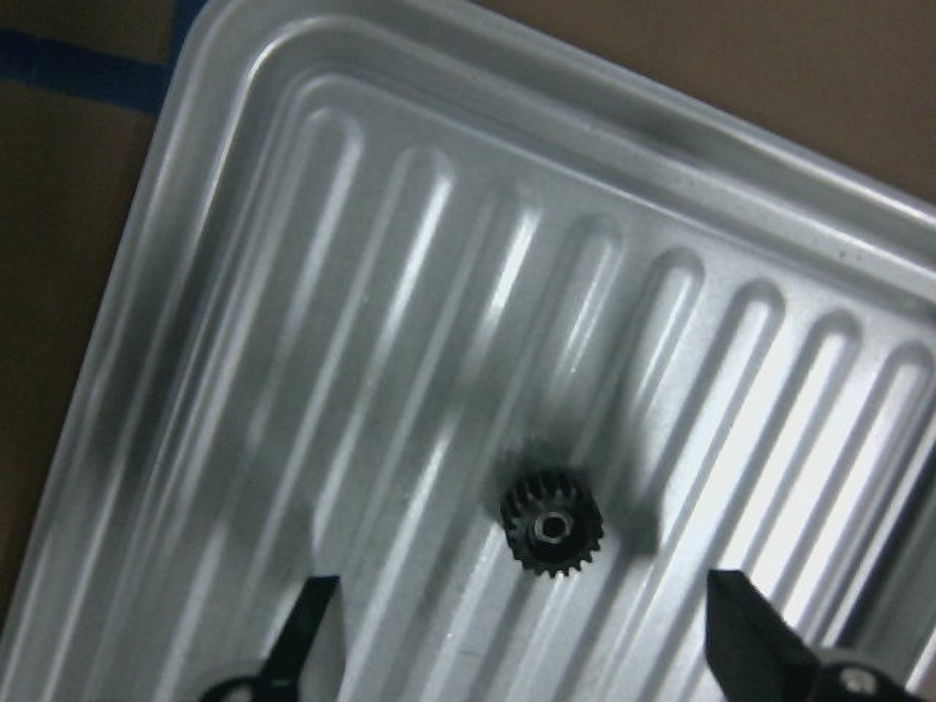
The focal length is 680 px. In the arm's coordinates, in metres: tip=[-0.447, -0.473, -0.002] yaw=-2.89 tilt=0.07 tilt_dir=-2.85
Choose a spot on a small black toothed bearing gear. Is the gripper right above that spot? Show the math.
Small black toothed bearing gear: at (550, 515)
Going straight down, the gripper lands at: (518, 588)
Gap right in the picture ≈ 0.005 m
Gap up in the picture ≈ 0.021 m
Picture right, in the arm's axes = (cos(yaw), sin(yaw)) = (cos(-2.89), sin(-2.89)) = (-0.969, -0.249)
Picture up, in the arm's axes = (-sin(yaw), cos(yaw)) = (0.249, -0.969)
Move = gap right * picture right + gap up * picture up = 0.005 * (-0.969, -0.249) + 0.021 * (0.249, -0.969) = (0.000, -0.022) m
Goal = tip + move = (-0.447, -0.473) + (0.000, -0.022) = (-0.447, -0.495) m
Distance to move = sqrt(0.000^2 + (-0.022)^2) = 0.022 m
Lined up (within 0.02 m)? 0.022 >= 0.02, so no
